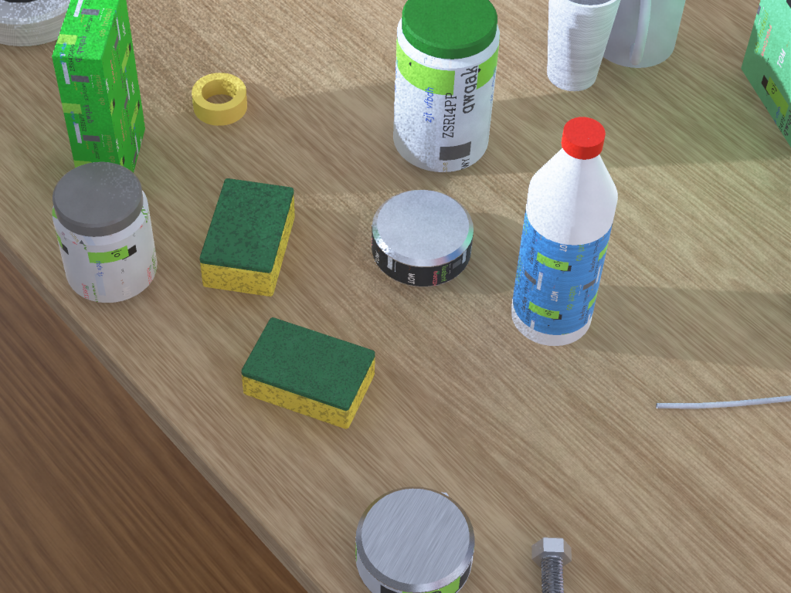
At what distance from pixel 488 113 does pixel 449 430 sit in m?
0.300

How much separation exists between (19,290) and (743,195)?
4.335 feet

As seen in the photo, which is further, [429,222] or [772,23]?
[772,23]

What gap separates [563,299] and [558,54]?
0.992 feet

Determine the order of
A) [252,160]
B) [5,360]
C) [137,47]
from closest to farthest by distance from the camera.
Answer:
1. [252,160]
2. [137,47]
3. [5,360]

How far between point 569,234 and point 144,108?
464mm

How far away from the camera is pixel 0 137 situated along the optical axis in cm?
132.6

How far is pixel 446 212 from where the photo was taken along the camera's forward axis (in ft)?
4.064

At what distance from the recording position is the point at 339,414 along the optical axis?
1129mm

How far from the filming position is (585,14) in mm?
1298

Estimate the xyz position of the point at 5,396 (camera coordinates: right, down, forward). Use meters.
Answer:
(-0.571, 0.147, 2.159)

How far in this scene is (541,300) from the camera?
115.8 centimetres

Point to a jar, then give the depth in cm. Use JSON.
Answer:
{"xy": [445, 82], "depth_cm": 122.1}

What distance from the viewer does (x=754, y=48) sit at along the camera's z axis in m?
1.373

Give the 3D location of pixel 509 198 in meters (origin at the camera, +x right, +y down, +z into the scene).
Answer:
(0.100, -0.086, 1.298)

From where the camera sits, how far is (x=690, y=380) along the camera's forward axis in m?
1.182

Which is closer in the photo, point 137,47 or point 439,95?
point 439,95

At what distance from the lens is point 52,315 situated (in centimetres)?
225.3
